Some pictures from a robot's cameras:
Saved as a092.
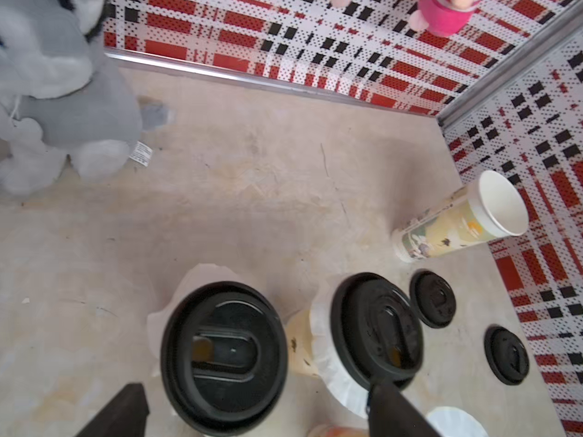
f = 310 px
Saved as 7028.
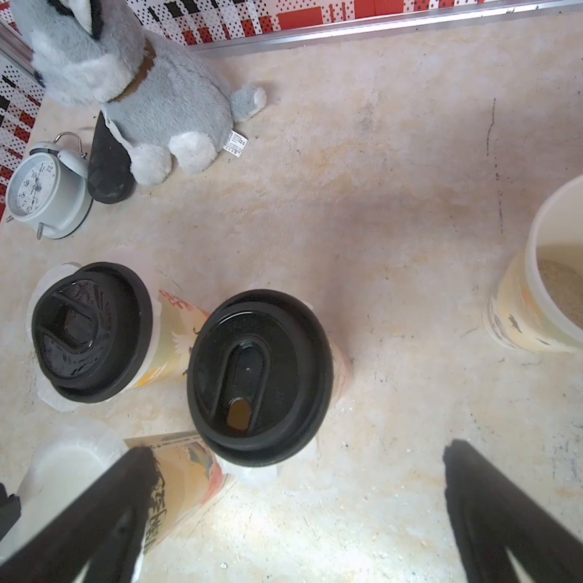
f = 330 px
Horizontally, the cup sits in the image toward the left.
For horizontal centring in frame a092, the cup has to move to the left.
